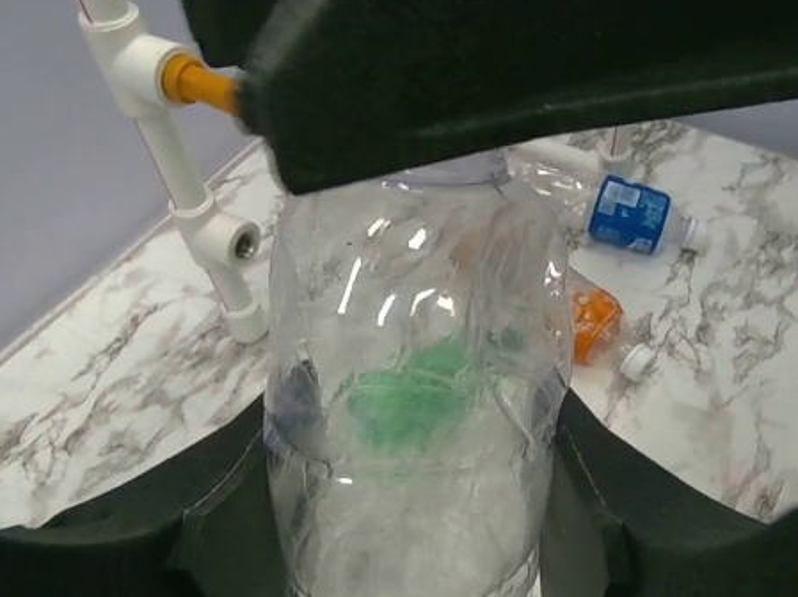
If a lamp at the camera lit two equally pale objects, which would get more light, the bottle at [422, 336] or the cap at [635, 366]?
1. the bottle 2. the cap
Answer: 1
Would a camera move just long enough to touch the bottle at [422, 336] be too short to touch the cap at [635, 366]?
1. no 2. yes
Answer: 2
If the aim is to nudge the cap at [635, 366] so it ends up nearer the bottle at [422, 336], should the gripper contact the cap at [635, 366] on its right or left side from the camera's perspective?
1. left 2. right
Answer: 2
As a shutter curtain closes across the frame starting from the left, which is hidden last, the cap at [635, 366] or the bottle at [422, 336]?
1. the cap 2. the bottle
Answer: 1
